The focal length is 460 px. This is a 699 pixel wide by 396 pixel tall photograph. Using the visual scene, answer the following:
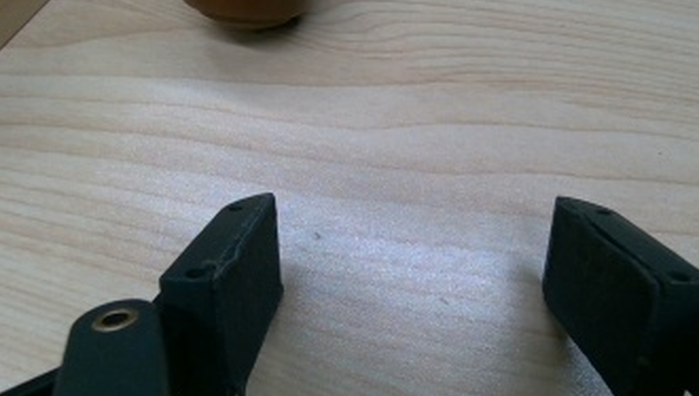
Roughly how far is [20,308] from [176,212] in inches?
1.54

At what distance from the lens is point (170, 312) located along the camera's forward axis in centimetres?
6.4

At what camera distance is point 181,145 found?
0.129m

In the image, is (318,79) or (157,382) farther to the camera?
(318,79)

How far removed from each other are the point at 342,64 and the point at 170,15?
0.061m

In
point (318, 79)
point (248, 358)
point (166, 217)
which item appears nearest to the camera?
point (248, 358)

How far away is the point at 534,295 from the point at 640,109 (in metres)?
0.070

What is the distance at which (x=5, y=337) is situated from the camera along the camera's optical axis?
10.3cm

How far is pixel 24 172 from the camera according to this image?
12.6cm

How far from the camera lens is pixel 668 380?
59mm

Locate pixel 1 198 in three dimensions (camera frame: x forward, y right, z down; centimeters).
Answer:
(12.2, -8.9, 0.0)

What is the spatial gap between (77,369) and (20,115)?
4.41 inches

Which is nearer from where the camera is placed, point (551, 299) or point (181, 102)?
point (551, 299)

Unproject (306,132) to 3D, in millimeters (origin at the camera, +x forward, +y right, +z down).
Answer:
(129, -12, -18)

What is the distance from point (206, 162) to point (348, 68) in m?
0.050

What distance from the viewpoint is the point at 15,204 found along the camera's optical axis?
0.396ft

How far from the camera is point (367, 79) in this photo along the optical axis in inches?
5.46

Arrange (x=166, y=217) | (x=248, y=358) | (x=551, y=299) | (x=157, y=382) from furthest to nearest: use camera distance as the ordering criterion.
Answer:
(x=166, y=217) > (x=551, y=299) > (x=248, y=358) > (x=157, y=382)

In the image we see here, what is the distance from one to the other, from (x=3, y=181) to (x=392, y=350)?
11.0cm

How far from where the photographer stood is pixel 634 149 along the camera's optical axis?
0.402 ft

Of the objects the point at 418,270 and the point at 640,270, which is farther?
the point at 418,270

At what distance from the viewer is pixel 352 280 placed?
106 mm

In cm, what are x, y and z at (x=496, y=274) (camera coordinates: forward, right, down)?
(10.6, 3.5, 1.8)
